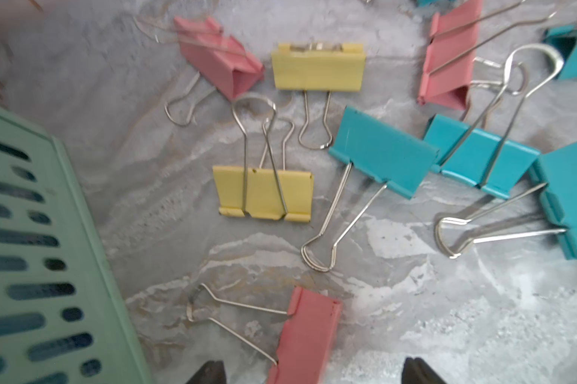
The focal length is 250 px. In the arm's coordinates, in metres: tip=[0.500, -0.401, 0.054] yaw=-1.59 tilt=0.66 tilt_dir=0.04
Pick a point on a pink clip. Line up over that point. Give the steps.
Pink clip: pixel (302, 346)
Going straight down, the gripper lands at: (315, 351)
Gap right in the picture ~ -0.006 m
Gap up in the picture ~ 0.002 m
Picture right, in the arm's axes = (cos(yaw), sin(yaw)) = (cos(-1.59), sin(-1.59)) = (-0.019, -1.000)
Picture up, in the arm's axes = (-sin(yaw), cos(yaw)) = (1.000, -0.019)
Move = gap right * picture right + gap up * picture up = -0.006 * (-0.019, -1.000) + 0.002 * (1.000, -0.019) = (0.002, 0.006) m
Target = tip + move = (0.500, -0.401) + (0.002, 0.006) = (0.502, -0.395) m
Distance to move = sqrt(0.002**2 + 0.006**2) = 0.006 m
Lined up before the move (within 0.02 m)? 0.006 < 0.02, so yes
